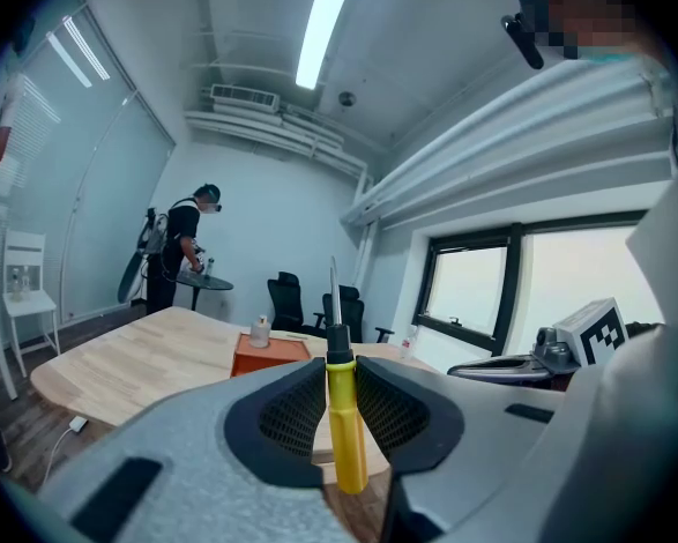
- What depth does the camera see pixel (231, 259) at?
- 2.10 m
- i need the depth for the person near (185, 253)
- 1.09 m
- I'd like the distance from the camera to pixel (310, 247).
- 2.46 m
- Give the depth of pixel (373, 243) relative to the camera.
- 2.39 m
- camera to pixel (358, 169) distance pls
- 2.33 m
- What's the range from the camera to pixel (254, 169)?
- 2.17 m
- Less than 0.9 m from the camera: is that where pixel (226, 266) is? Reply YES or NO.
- NO
